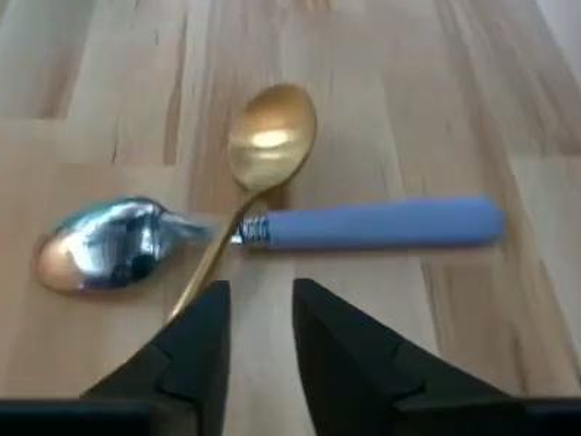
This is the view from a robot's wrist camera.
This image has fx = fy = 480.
The real-world width of the blue handle is close to 1.5 centimetres.
End to end, the blue handle spans about 8.4 centimetres.
The blue handle is at a depth of 16.4 centimetres.
